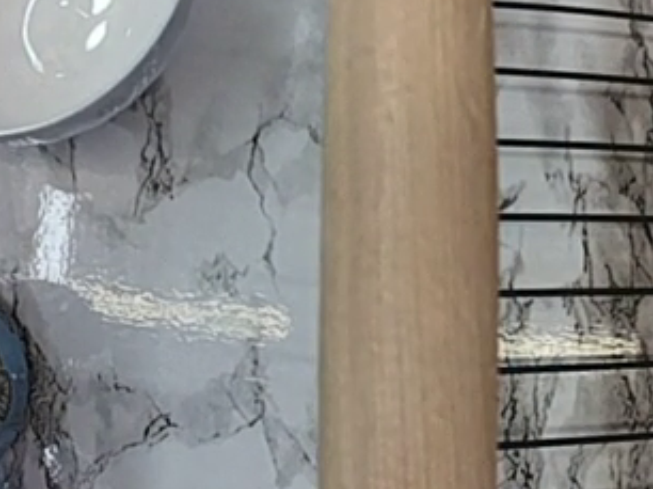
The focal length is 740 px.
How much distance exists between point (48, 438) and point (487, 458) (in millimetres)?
230

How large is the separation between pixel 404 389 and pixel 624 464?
0.766 ft

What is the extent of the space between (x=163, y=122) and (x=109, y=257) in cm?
5.4

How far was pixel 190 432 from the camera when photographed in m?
0.260

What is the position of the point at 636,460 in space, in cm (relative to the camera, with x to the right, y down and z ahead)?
(12.0, 8.6, 26.2)

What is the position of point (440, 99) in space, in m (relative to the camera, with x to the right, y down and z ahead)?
(0.011, -0.014, 0.070)

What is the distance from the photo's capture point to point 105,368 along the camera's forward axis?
0.261 meters

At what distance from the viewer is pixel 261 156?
269 millimetres

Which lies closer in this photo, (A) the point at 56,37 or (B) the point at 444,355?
(B) the point at 444,355

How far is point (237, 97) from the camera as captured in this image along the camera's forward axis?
271 mm

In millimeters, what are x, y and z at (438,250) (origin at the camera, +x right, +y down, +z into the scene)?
(10, 1, 68)

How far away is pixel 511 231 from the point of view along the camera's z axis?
0.882 feet

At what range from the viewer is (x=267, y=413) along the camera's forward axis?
261 mm

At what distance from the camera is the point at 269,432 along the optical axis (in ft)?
0.854

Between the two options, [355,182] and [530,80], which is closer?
[355,182]

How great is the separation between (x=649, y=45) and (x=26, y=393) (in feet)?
0.927

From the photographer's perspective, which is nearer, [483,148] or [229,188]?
[483,148]

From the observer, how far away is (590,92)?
0.275 m

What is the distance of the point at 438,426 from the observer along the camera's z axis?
0.220ft

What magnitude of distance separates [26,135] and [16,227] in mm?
69

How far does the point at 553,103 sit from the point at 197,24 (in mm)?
142
